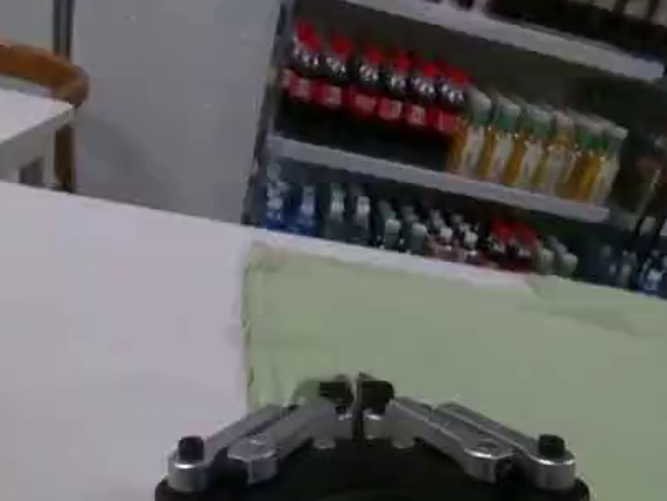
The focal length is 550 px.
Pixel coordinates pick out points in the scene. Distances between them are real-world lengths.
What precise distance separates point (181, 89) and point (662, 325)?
1.54 meters

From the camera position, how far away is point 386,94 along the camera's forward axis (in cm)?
126.0

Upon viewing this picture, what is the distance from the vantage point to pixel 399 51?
1435mm

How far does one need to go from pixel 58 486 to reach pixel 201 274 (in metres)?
0.23

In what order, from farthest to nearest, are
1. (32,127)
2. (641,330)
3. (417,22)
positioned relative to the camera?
(417,22) → (32,127) → (641,330)

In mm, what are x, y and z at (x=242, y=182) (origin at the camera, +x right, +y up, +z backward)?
(-311, 233, -1860)

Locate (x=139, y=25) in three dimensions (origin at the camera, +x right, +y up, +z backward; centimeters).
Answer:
(-59.5, 68.6, -164.7)

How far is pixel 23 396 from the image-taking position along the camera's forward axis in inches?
11.16

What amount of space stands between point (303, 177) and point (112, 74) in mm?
735

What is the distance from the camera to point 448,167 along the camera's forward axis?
135.8 cm

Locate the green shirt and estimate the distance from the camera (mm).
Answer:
(534,374), 432 mm

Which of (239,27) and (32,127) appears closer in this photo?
(32,127)

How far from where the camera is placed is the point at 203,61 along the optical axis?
66.80 inches

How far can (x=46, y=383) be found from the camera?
11.66 inches

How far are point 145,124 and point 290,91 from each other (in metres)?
0.73

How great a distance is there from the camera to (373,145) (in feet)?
4.29

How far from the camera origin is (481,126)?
1313 millimetres

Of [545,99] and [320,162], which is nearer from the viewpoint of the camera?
[320,162]
